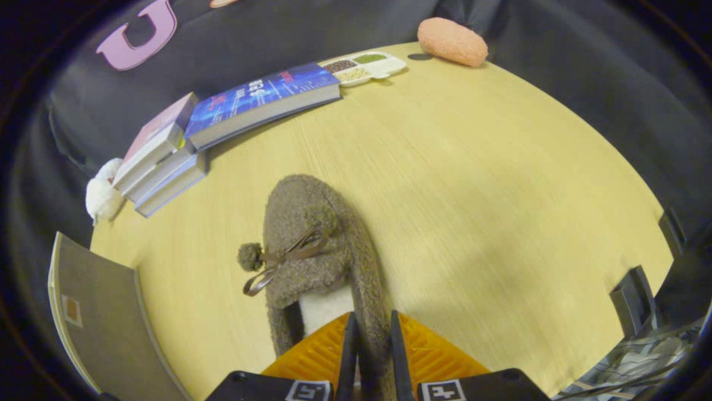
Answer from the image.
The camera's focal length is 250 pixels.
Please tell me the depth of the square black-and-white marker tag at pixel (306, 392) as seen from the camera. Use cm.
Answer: 5.6 cm
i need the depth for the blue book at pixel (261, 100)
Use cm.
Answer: 34.3 cm
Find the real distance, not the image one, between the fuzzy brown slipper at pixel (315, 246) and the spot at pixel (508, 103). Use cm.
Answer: 39.7 cm
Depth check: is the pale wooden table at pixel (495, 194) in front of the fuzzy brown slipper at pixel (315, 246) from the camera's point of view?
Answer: No
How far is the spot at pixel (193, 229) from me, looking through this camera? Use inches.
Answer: 11.2 in
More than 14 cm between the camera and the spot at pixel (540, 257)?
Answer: Yes
